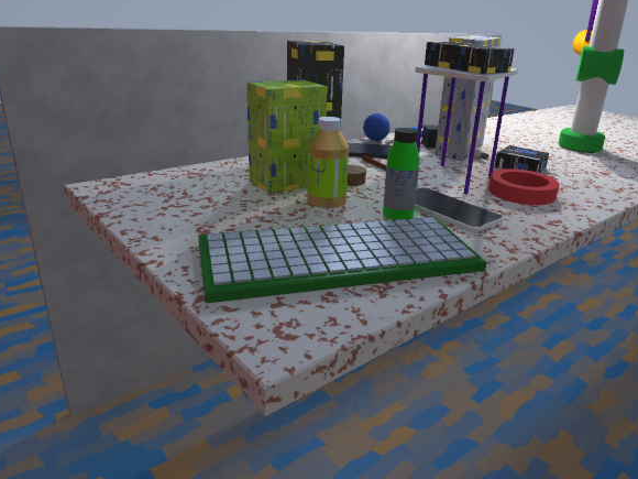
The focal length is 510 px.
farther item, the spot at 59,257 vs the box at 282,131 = spot at 59,257
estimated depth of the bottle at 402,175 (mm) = 660
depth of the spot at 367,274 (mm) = 524
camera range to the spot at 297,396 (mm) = 418
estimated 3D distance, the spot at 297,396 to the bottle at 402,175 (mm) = 344
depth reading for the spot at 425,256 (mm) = 556
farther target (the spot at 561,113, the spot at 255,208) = spot at 561,113
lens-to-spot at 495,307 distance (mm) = 1737
